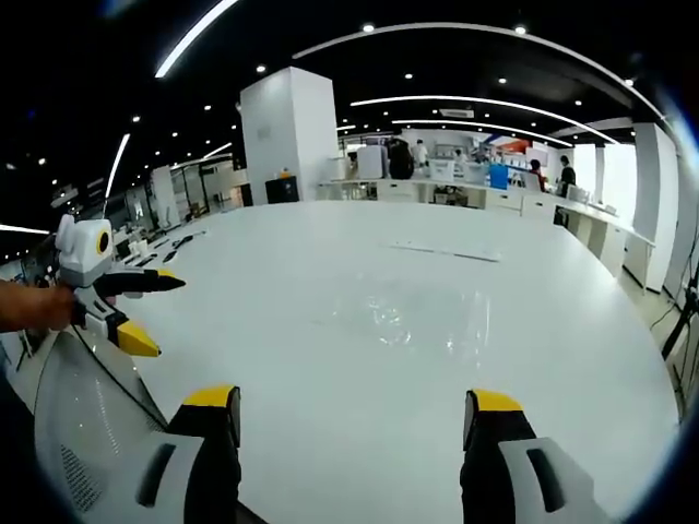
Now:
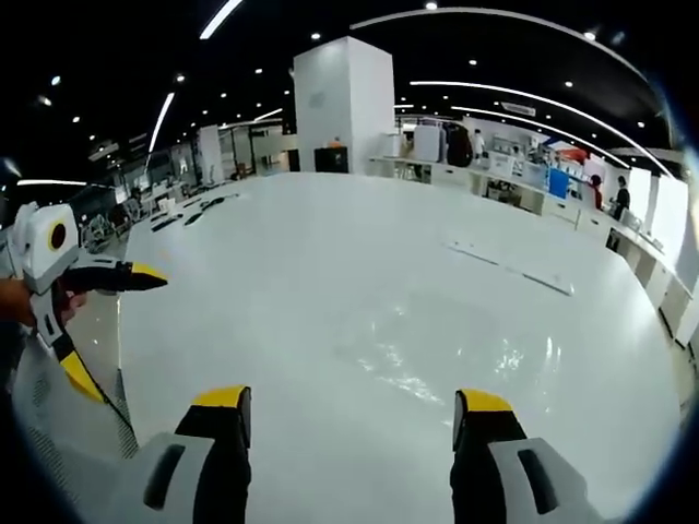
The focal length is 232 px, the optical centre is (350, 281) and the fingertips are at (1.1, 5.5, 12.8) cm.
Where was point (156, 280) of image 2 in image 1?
[177, 281]
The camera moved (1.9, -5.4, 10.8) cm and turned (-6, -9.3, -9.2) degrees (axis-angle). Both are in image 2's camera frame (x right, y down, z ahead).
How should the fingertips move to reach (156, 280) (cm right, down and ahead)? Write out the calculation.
Match in image 1: (177, 281)
Lens distortion: too large to triangulate
Depth ≈ 20.1 cm
Right of the camera ≈ -22.7 cm
Down from the camera ≈ -0.2 cm
From the fingertips = (right, down, depth) - fingertips = (-22.7, -0.2, 20.1) - (1.1, 5.5, 12.8) = (-23.8, -5.7, 7.3) cm
Between the fingers? no
